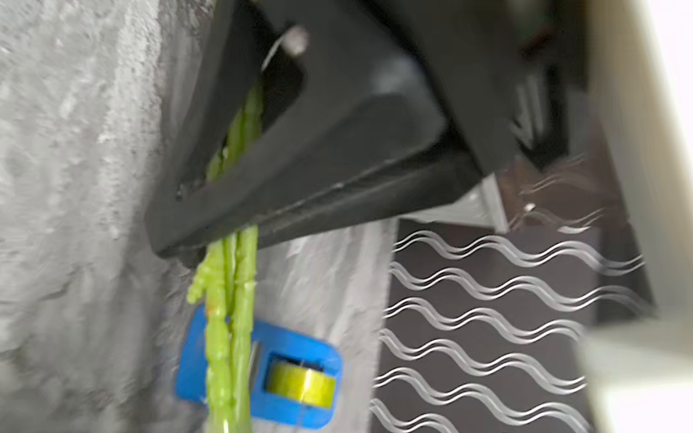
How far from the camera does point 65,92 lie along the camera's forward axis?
173 millimetres

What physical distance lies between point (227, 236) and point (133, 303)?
0.374 feet

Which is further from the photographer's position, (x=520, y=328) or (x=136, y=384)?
(x=520, y=328)

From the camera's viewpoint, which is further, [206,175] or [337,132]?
[206,175]

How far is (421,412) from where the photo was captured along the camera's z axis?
0.533m

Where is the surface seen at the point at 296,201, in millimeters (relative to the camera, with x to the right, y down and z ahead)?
(-13, -3, 105)

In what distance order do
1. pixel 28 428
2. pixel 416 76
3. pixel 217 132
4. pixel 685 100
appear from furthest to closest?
pixel 28 428, pixel 217 132, pixel 416 76, pixel 685 100

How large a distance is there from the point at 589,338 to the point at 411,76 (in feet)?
0.158

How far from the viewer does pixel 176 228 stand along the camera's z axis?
118mm

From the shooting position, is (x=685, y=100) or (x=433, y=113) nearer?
(x=685, y=100)

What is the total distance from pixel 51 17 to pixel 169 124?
0.068m

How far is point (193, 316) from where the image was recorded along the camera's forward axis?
24.0 centimetres

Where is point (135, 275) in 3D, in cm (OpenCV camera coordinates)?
(-10.6, 2.7, 20.4)

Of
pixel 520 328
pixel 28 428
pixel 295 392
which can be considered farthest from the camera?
pixel 520 328

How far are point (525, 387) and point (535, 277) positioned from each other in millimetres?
118

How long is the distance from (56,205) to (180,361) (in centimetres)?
10.6

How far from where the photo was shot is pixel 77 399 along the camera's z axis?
0.177 m

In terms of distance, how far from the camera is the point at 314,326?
0.371m

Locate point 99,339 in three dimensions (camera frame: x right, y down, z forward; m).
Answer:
(-0.116, 0.054, 0.187)

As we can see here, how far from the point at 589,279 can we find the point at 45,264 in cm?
52.6

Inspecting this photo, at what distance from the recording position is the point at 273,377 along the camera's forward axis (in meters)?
0.255

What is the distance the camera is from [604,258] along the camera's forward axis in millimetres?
519

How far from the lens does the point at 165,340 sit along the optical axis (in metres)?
0.223
